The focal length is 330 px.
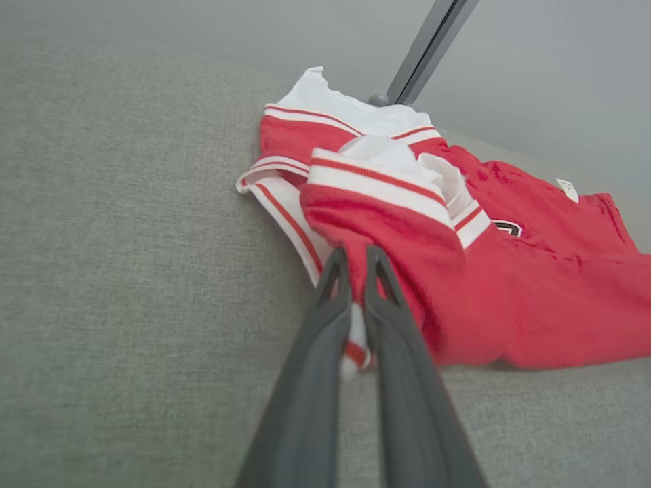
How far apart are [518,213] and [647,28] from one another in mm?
595

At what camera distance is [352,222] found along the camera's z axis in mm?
116

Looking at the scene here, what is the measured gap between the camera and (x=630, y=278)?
0.243m

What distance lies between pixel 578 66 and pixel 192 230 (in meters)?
0.761

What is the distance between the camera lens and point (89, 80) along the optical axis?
0.224 m

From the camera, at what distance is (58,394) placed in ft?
0.415

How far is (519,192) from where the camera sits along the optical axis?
31.0cm

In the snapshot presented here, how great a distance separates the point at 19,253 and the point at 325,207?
5.17 inches

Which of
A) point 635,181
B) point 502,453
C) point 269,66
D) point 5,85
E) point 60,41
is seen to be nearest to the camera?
point 502,453

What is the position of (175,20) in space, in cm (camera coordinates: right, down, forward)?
(-23.4, -34.8, 52.4)

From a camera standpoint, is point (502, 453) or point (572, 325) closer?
point (502, 453)

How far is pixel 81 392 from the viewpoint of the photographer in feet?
0.423

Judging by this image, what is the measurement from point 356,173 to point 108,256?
11.8 centimetres

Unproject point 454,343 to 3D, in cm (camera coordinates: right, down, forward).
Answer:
(5.0, 3.9, 12.4)

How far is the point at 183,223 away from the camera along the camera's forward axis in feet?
0.586

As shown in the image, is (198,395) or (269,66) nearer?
(198,395)

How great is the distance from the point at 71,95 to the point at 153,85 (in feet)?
0.165

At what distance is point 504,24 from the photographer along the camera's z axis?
518 millimetres

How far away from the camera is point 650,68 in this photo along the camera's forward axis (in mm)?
565

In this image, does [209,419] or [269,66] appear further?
[269,66]

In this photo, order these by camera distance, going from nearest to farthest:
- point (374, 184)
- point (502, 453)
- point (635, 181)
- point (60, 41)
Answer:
point (374, 184) < point (502, 453) < point (60, 41) < point (635, 181)

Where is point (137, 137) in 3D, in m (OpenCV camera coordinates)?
(-0.110, -0.063, 0.205)

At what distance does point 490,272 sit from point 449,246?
0.257ft
